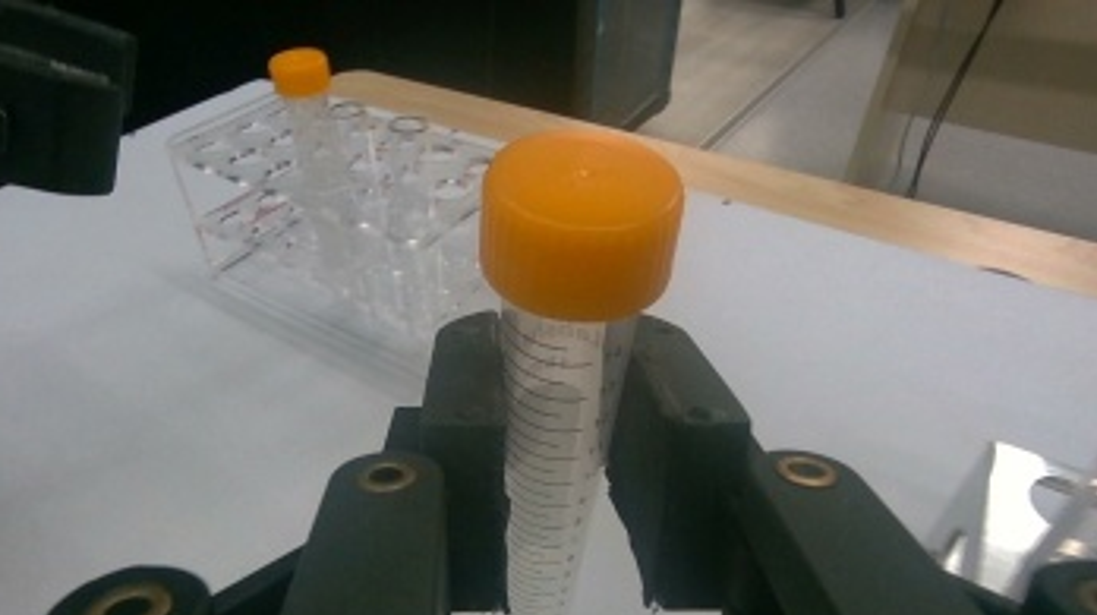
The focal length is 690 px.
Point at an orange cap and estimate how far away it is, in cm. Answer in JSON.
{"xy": [584, 190], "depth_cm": 6.5}
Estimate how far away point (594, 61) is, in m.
1.528
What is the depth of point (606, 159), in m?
0.069
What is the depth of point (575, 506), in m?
0.098
